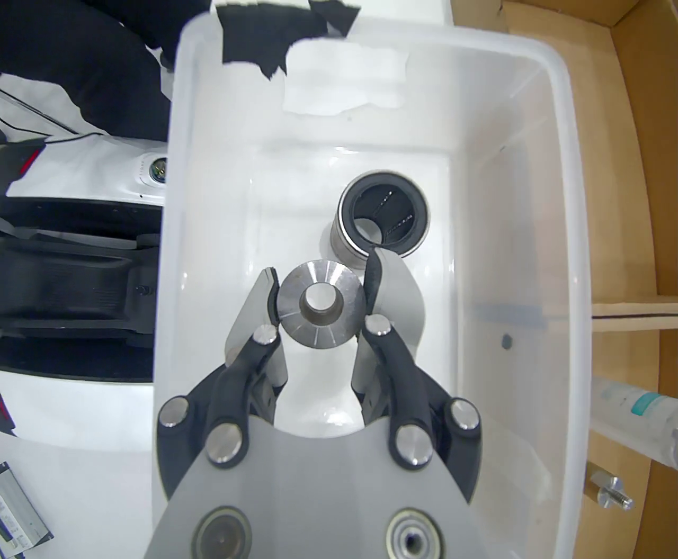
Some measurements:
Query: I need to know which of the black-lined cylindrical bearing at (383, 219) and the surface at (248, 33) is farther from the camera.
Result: The black-lined cylindrical bearing at (383, 219).
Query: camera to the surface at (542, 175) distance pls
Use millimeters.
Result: 128mm.
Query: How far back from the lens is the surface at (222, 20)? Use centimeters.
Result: 10.8cm.
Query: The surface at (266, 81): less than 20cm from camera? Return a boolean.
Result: True
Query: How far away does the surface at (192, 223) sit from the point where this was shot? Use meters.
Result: 0.121m.
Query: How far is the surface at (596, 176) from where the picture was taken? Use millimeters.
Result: 217mm.
